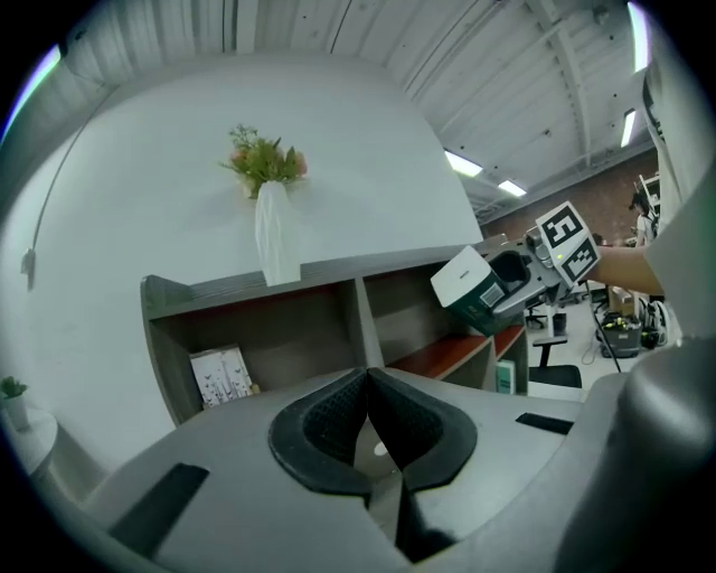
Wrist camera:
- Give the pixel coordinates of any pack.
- x=470, y=289
